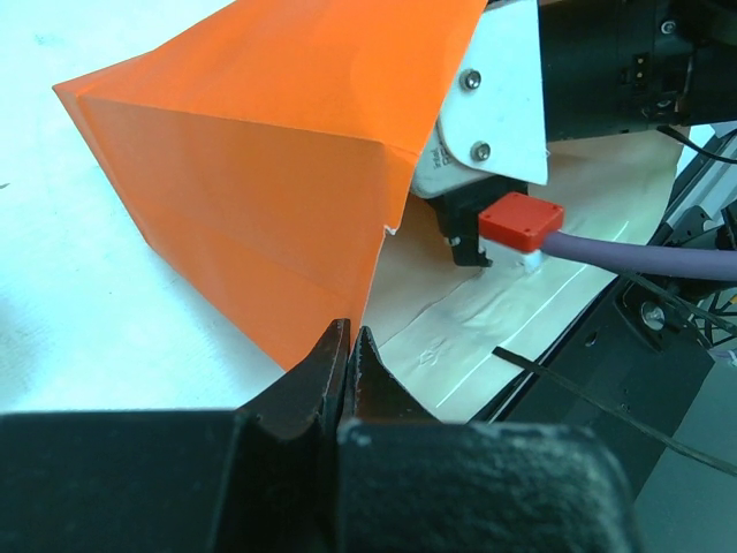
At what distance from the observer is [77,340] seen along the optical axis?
0.29 m

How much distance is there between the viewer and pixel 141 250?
1.049ft

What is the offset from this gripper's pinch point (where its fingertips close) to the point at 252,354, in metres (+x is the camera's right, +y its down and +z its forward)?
(-0.076, 0.035, 0.174)

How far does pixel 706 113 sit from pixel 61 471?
0.21 metres

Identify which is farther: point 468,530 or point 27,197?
point 27,197

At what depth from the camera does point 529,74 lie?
4.89 inches

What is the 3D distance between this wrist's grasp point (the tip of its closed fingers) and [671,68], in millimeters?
145

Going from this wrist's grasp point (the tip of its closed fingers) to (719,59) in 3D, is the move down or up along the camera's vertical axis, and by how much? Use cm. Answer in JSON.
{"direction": "up", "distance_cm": 9.2}

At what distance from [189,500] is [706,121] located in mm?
209

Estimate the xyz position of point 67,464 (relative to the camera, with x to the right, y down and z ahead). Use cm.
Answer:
(-2.1, 1.3, 3.1)

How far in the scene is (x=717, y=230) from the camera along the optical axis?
427 mm

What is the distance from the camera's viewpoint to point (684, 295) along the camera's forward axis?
46.8cm

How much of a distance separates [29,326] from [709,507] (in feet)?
1.86

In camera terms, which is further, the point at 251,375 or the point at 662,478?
the point at 662,478

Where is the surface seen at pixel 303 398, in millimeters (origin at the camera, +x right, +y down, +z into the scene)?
(-12, 22, 85)

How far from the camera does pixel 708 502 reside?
407 millimetres

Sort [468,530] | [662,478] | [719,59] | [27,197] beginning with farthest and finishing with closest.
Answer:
1. [662,478]
2. [27,197]
3. [719,59]
4. [468,530]

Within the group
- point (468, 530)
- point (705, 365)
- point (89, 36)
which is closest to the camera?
point (468, 530)

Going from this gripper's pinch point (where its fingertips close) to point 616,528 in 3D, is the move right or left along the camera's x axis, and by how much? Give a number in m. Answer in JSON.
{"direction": "right", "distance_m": 0.021}

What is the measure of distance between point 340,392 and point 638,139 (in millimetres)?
235

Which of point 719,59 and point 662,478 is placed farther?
point 662,478

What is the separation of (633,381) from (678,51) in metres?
0.35

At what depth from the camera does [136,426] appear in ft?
0.11

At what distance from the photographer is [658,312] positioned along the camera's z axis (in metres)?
0.46

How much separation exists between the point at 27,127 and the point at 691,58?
0.39 meters

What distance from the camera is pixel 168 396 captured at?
0.975 feet

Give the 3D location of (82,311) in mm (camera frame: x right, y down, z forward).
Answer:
(-187, 20, 296)
